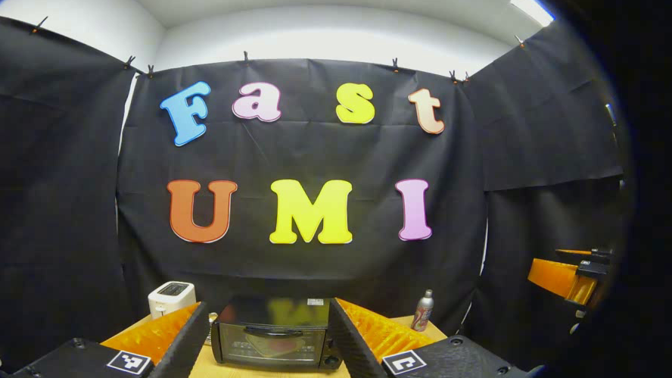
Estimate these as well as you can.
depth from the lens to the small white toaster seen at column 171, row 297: 53.0 cm
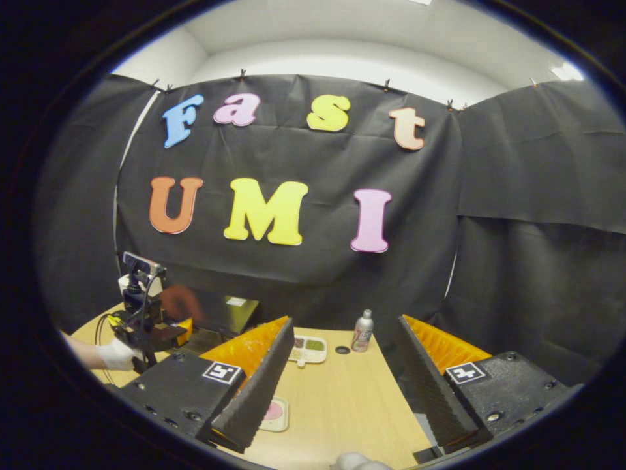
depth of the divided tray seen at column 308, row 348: 62.7 cm
